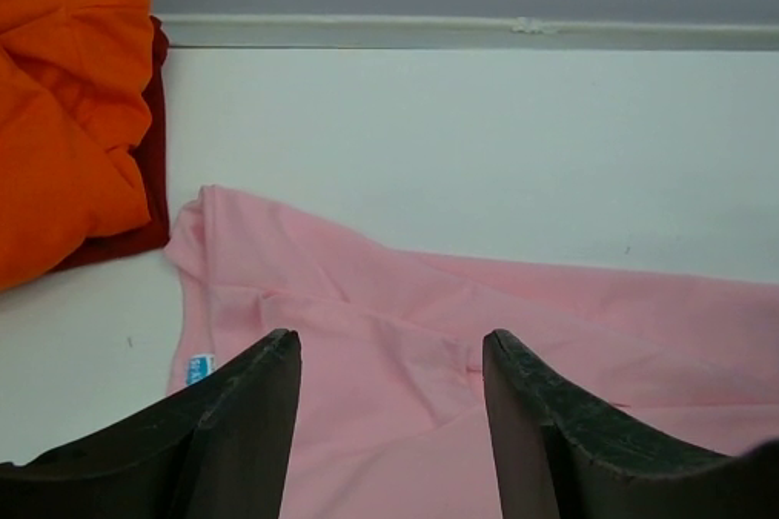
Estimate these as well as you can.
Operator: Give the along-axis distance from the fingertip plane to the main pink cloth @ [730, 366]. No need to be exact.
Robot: 14 cm
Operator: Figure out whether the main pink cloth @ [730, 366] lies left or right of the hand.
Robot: Right
